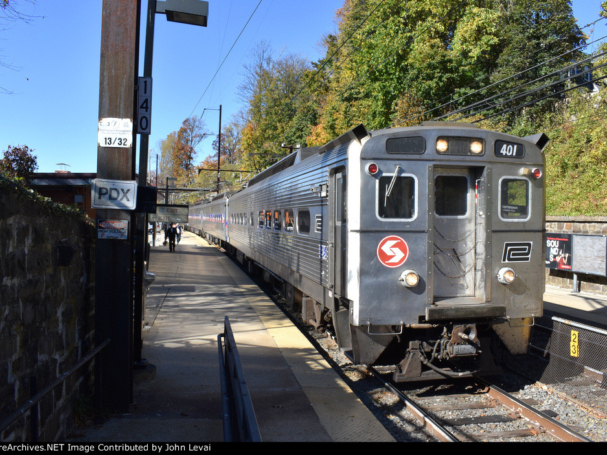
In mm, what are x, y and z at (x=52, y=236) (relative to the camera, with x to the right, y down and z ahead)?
(-2354, 85, 4641)

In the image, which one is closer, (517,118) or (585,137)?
(585,137)

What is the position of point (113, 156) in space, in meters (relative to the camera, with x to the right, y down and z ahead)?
(-2.17, -0.81, 5.63)

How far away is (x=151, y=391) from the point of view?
6416 millimetres

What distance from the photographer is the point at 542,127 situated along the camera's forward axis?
25.2 metres

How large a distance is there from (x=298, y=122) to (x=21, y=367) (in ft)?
124

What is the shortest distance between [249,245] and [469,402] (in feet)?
36.0

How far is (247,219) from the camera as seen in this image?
1704 cm

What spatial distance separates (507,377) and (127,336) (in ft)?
17.2

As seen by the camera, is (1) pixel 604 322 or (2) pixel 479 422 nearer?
(2) pixel 479 422

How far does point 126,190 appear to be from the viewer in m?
5.59

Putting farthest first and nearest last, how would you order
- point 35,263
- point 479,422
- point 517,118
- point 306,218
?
point 517,118
point 306,218
point 479,422
point 35,263

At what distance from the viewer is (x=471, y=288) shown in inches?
250

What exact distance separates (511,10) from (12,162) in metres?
26.5

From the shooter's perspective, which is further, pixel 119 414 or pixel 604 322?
pixel 604 322

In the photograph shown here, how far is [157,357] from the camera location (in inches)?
309

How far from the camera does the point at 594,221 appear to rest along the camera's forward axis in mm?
13967

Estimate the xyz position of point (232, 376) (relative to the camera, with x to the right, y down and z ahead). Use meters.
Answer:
(-0.64, 1.33, 4.44)

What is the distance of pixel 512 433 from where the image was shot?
17.2ft

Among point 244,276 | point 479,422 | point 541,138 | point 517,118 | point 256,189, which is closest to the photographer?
point 479,422

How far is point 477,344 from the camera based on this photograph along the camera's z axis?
6.05 m

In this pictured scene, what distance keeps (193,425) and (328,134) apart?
29076 millimetres

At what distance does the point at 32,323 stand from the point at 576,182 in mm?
21189
